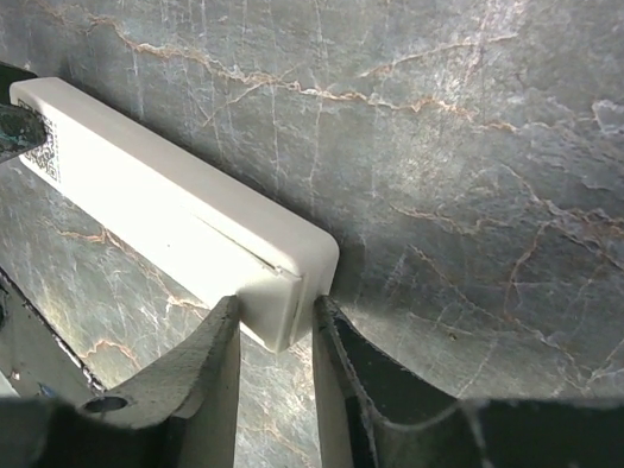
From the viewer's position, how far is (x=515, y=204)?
11.4cm

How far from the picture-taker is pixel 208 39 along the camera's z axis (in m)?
0.152

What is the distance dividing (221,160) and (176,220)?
0.084 ft

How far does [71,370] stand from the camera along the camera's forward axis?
30.8cm

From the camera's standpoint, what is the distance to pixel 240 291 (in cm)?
14.6

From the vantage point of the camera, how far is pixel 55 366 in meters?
0.321

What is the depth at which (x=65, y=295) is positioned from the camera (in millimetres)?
278

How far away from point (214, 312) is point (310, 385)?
6.3 centimetres

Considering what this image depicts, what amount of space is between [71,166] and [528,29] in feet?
0.506

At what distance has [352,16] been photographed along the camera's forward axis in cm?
12.2

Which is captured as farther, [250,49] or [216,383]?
[250,49]

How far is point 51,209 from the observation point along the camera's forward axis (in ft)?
0.833

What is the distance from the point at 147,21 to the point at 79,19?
41 mm

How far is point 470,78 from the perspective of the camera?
111 millimetres

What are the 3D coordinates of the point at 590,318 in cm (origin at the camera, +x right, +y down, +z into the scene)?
(5.9, 1.8, 11.2)

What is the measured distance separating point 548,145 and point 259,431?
0.154m

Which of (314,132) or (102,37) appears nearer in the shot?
(314,132)

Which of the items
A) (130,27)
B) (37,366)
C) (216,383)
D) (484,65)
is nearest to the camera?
(216,383)

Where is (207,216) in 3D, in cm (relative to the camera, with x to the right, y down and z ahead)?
(-3.0, -0.5, 14.6)

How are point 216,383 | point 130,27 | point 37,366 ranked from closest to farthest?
point 216,383
point 130,27
point 37,366

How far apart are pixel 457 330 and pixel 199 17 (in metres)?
0.115

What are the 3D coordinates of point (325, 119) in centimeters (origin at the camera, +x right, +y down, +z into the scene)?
(0.3, -3.0, 13.6)
